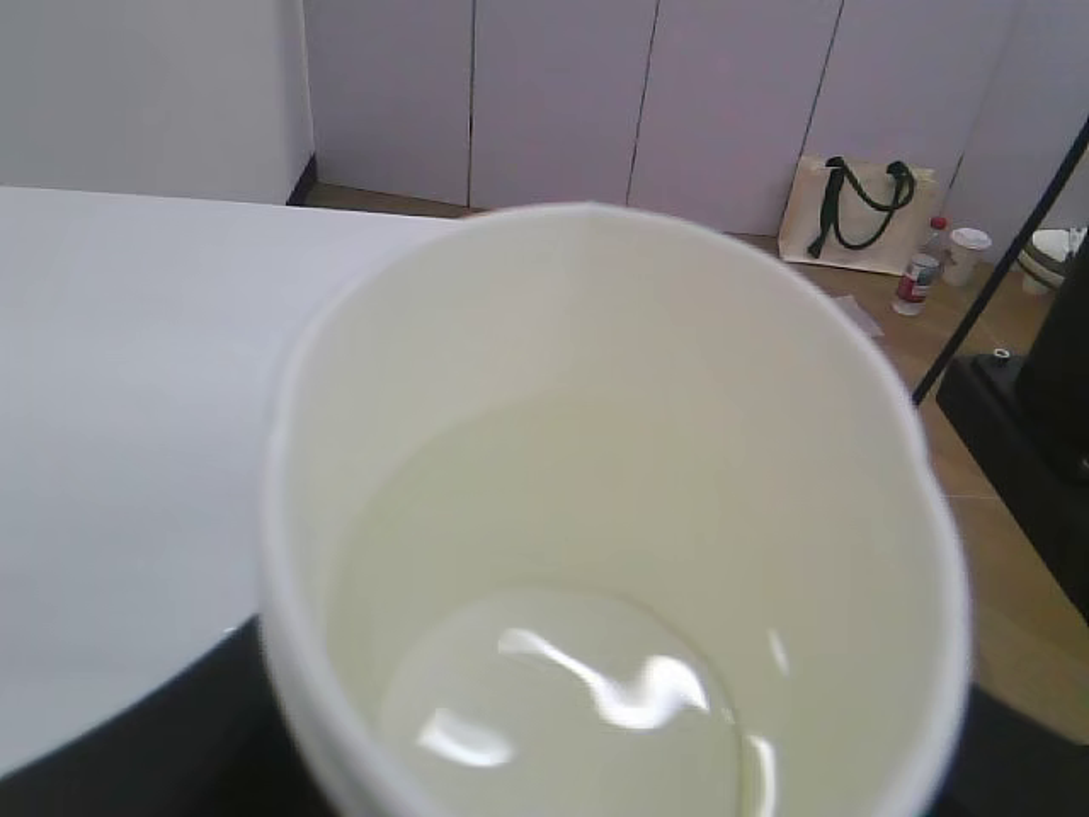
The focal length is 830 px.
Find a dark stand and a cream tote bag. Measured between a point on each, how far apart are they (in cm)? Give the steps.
Dark stand: at (1028, 409), depth ≈ 30.8 cm
Cream tote bag: at (860, 215), depth ≈ 214.8 cm
Gap across the image ≈ 76.2 cm
Depth gap = 214.8 − 30.8 = 184.0 cm
Straight-line distance = √(gap across the image² + depth gap²) = √(76.2² + 184.0²) = 199.2 cm
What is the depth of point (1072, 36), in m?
1.915
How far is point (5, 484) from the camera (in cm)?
28.9
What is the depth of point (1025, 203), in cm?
215.4
